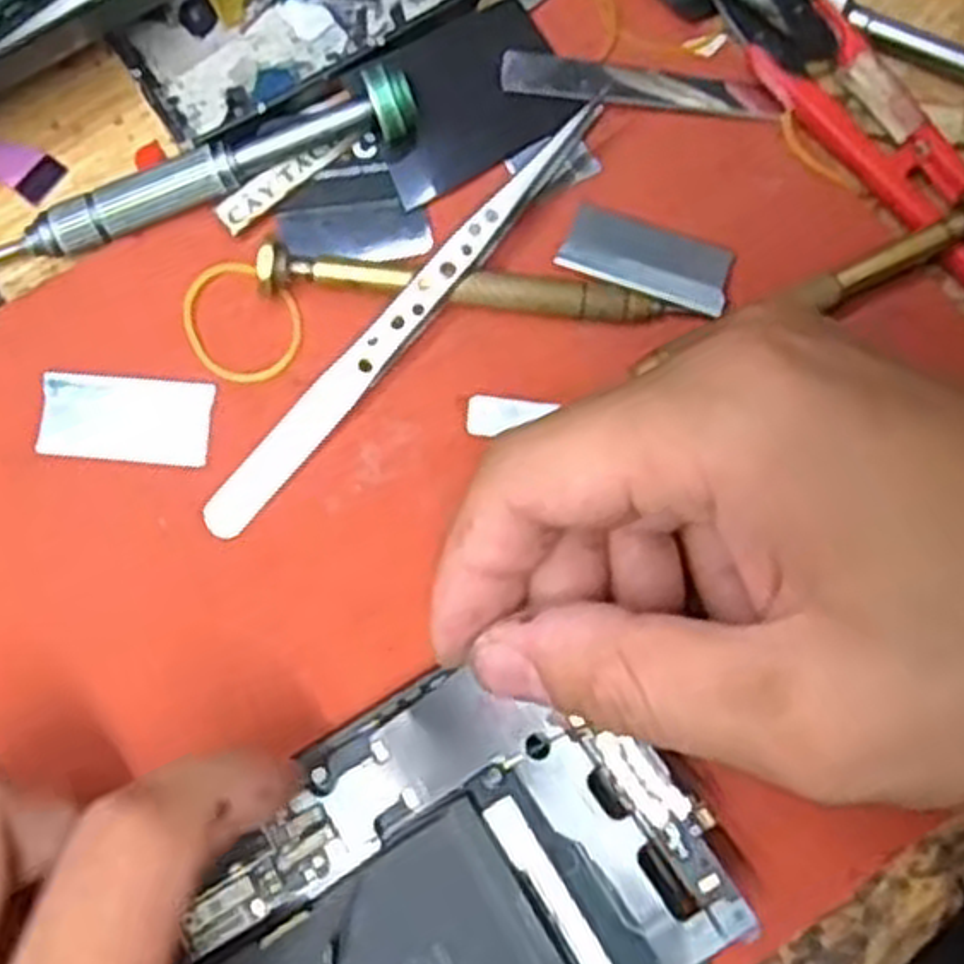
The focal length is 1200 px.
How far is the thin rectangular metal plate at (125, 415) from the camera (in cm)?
27.3
